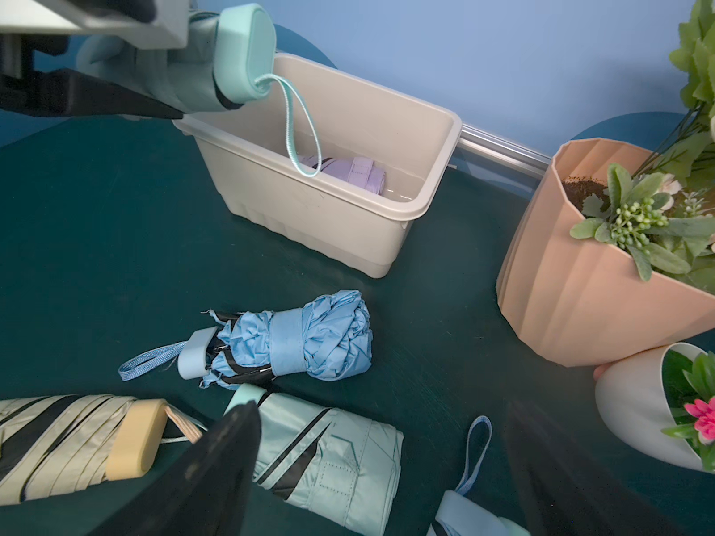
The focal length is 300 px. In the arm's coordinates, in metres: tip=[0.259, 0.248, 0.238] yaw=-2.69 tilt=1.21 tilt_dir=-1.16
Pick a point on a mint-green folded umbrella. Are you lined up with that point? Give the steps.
Mint-green folded umbrella: at (237, 55)
Where the gripper would land if it went straight down: (348, 504)
Offset right in the image ≈ -0.095 m
Offset up in the image ≈ 0.182 m
Image right, in the arm's axes = (cos(yaw), sin(yaw)) = (cos(-2.69), sin(-2.69)) = (-0.900, -0.436)
Image up, in the arm's axes = (-sin(yaw), cos(yaw)) = (0.436, -0.900)
Move = offset right * image right + offset up * image up = -0.095 * (-0.900, -0.436) + 0.182 * (0.436, -0.900) = (0.165, -0.122) m
New position = tip + move = (0.259, 0.248) + (0.165, -0.122) = (0.424, 0.126) m
Distance to move = sqrt(0.165^2 + (-0.122)^2) = 0.205 m
Lined up (within 0.02 m)? 0.205 >= 0.02, so no
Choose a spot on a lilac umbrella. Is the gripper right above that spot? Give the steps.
Lilac umbrella: at (353, 171)
Where the gripper would land if it went straight down: (348, 504)
Offset right in the image ≈ -0.023 m
Offset up in the image ≈ 0.383 m
Image right, in the arm's axes = (cos(yaw), sin(yaw)) = (cos(-2.69), sin(-2.69)) = (-0.900, -0.436)
Image up, in the arm's axes = (-sin(yaw), cos(yaw)) = (0.436, -0.900)
Move = offset right * image right + offset up * image up = -0.023 * (-0.900, -0.436) + 0.383 * (0.436, -0.900) = (0.188, -0.335) m
New position = tip + move = (0.259, 0.248) + (0.188, -0.335) = (0.447, -0.087) m
Distance to move = sqrt(0.188^2 + (-0.335)^2) = 0.384 m
Lined up (within 0.02 m)? 0.384 >= 0.02, so no
